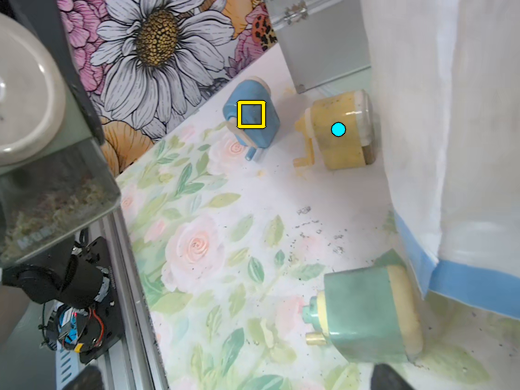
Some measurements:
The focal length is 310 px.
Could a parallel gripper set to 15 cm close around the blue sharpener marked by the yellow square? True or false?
true
